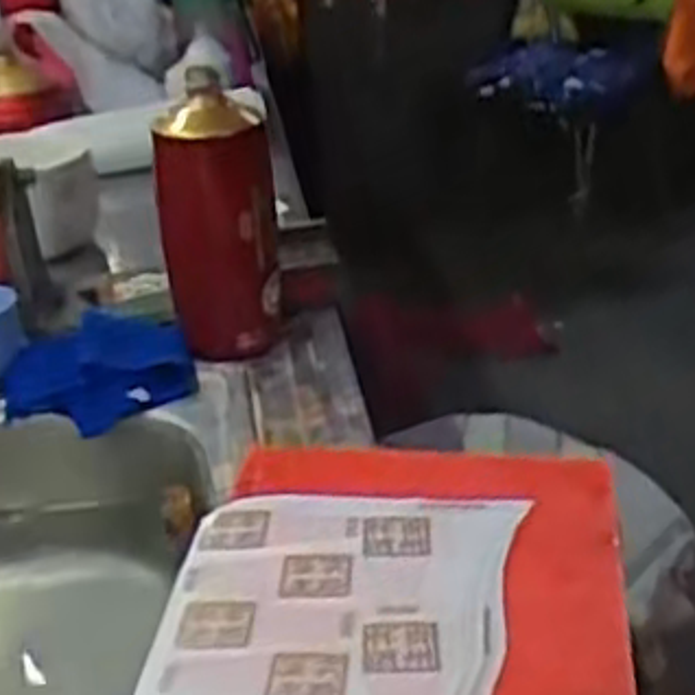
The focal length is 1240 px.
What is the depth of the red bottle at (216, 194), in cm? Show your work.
Endpoints: (201, 65), (231, 360)
True size ≈ 22.0 cm
Size in pixels = √((231 − 201)² + (360 − 65)²) = 297 px
Distance from the camera = focal length × true size ÷ size in pixels = 1240 × 22.0 ÷ 297 = 91.9 cm
